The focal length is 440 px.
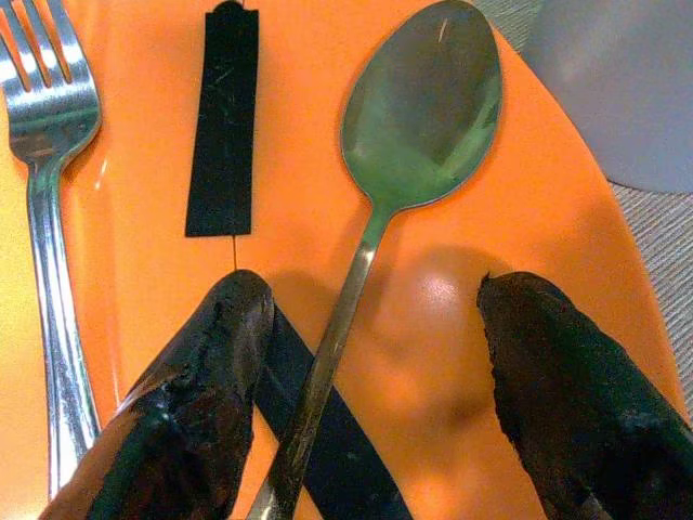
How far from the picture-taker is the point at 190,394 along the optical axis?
0.06 meters

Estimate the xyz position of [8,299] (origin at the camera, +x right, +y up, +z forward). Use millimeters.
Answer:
(-85, -11, 110)

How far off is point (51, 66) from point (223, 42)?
0.05 metres

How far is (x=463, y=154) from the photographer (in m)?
0.12

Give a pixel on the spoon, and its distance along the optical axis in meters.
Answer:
(406, 140), 0.116 meters

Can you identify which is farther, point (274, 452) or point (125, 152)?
point (125, 152)

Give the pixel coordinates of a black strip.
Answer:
(324, 454)

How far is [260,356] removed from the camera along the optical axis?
90mm

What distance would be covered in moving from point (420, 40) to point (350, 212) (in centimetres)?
5.2

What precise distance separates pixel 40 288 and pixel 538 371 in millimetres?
113

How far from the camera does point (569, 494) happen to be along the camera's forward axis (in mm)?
67

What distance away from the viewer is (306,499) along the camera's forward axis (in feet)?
0.31

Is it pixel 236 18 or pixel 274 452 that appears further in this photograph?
pixel 236 18

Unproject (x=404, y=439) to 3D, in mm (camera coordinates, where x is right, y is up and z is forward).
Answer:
(13, -42, 100)

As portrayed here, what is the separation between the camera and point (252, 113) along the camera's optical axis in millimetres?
129

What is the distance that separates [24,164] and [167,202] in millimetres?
41

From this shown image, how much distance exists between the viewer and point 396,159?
11.6 centimetres

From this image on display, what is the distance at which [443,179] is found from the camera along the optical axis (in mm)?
114
